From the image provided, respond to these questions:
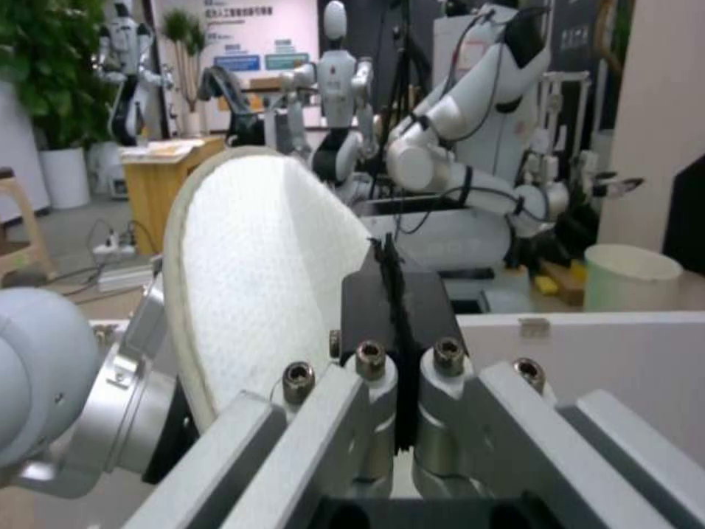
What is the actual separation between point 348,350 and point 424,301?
0.03m

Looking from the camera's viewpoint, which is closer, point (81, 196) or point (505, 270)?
point (505, 270)

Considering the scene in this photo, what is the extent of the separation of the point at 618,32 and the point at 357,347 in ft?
8.18

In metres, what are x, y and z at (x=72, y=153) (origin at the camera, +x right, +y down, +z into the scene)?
(-2.080, -0.616, 2.666)

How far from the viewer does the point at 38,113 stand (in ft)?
8.04

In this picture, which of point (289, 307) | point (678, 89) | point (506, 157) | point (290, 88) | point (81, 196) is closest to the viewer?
point (289, 307)

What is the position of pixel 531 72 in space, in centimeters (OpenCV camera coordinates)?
(41.7, -33.5, 83.6)

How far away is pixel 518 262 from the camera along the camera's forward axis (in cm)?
114.1

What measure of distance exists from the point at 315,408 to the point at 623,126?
195.3 centimetres

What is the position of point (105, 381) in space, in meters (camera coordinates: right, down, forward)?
(-0.196, 0.070, 0.285)

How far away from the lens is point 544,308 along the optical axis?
1.45 meters

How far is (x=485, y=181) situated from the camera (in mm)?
902

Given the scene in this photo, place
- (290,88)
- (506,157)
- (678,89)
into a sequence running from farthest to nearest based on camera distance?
(290,88)
(678,89)
(506,157)

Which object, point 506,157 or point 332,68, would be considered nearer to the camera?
point 506,157

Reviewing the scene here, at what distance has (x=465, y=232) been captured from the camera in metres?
1.03

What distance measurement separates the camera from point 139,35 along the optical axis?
9.463ft

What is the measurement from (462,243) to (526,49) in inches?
15.66

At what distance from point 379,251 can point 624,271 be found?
55.26 inches

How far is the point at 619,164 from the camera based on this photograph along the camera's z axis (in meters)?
1.58

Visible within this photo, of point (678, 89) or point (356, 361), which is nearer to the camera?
point (356, 361)

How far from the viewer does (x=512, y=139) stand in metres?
1.00

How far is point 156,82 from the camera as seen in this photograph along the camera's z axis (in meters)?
2.97

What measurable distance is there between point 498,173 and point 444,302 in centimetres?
101.9
